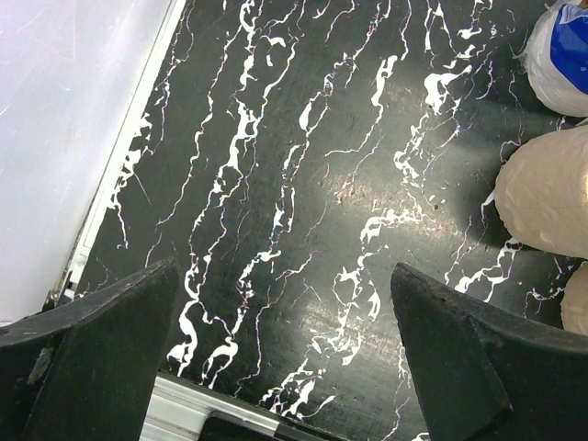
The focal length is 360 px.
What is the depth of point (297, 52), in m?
0.35
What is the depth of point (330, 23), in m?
0.35
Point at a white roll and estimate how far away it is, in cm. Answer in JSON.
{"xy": [554, 89], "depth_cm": 31.4}
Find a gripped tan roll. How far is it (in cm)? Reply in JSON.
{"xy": [539, 193], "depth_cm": 28.7}
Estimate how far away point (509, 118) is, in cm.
34.8
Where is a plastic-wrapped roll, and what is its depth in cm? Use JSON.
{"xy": [556, 50], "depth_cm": 28.7}
